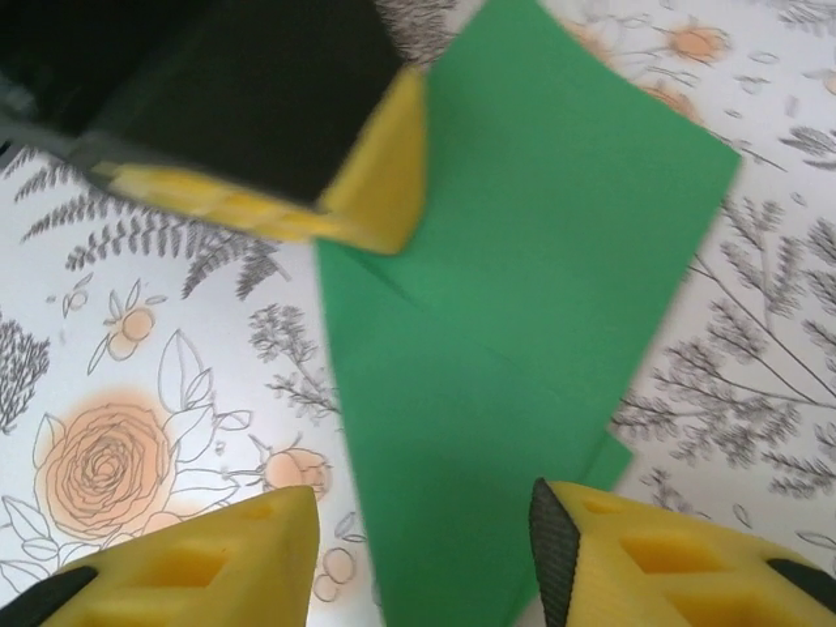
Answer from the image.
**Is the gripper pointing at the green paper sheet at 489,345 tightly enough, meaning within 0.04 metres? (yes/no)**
yes

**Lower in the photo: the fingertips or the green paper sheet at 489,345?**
the fingertips

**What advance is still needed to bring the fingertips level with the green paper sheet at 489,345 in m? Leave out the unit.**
0.055

